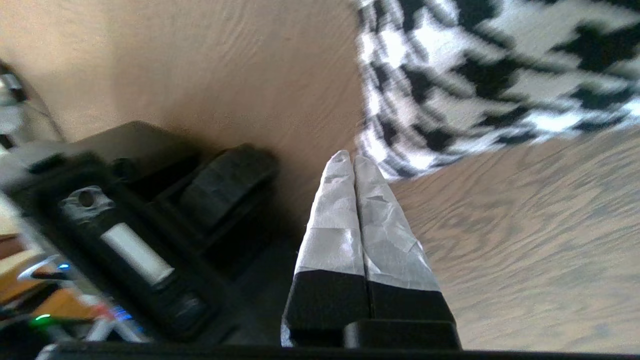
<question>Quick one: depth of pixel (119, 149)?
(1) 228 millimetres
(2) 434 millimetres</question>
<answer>(2)</answer>
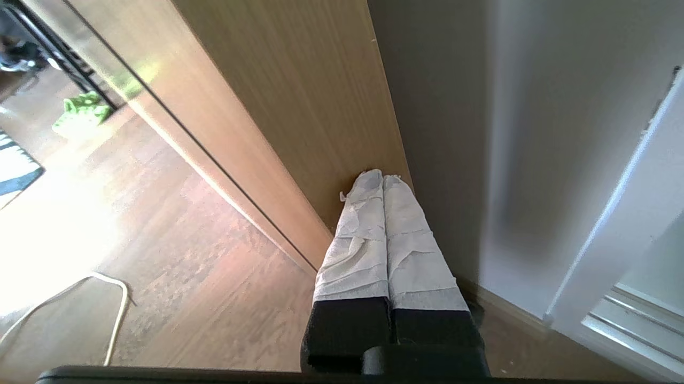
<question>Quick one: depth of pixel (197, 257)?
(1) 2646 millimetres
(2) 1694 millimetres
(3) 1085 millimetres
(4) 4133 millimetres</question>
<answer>(3)</answer>
